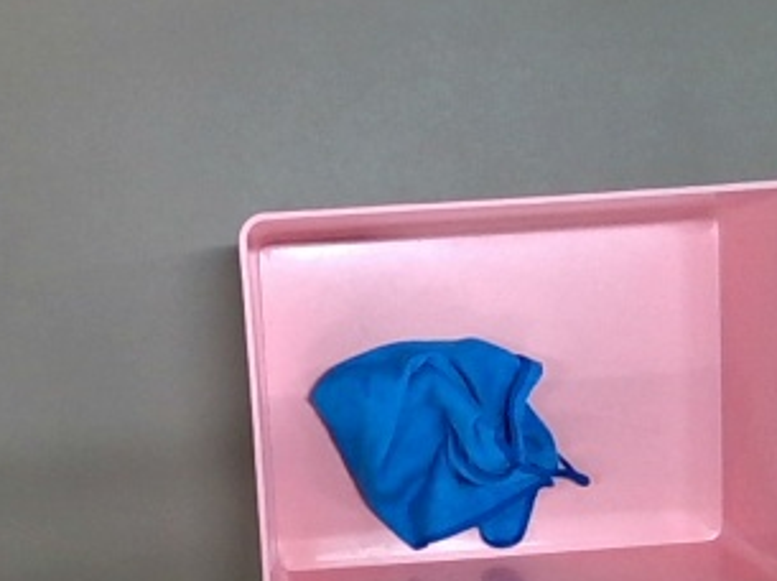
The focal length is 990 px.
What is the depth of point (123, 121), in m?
0.62
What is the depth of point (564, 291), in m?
0.64
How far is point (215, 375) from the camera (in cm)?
64.7
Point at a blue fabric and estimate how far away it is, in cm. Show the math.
Location: (439, 434)
Endpoints: (406, 342), (506, 543)
Size in the image = sqrt((506 - 406)**2 + (543 - 342)**2) = 225 px
Actual size ~ 14.4 cm
Distance = focal length * actual size / size in the image = 990 * 14.4 / 225 = 63.4 cm
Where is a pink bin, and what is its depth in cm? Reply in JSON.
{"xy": [666, 307], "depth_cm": 64.1}
